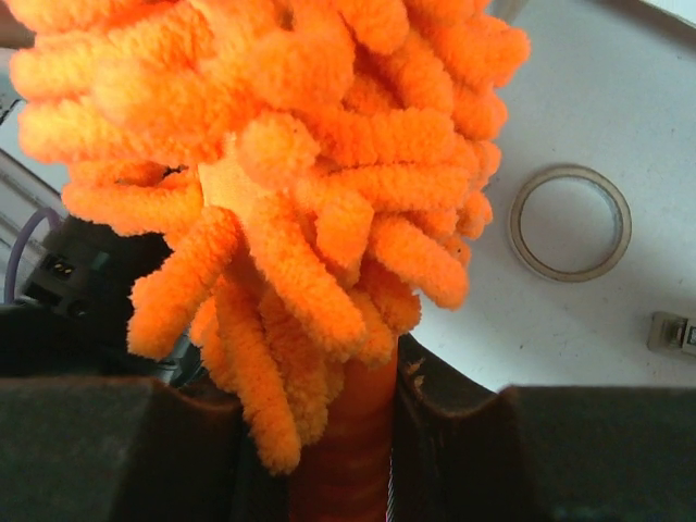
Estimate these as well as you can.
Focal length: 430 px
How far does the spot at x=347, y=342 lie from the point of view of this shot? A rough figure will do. 7 centimetres
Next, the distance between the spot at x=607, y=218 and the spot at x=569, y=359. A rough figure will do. 12 centimetres
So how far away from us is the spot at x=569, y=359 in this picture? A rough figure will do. 34 centimetres
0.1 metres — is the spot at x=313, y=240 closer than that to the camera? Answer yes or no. yes
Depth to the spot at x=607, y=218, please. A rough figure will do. 34 centimetres
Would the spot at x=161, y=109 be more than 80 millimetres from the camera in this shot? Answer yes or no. no
